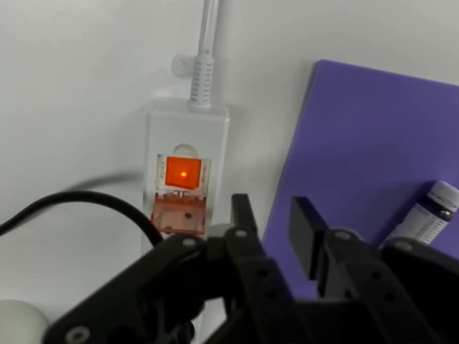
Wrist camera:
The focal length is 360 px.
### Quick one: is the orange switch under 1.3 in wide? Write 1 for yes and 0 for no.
1

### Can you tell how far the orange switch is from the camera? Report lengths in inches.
approx. 8.9 in

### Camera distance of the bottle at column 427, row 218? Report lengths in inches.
approx. 10.3 in

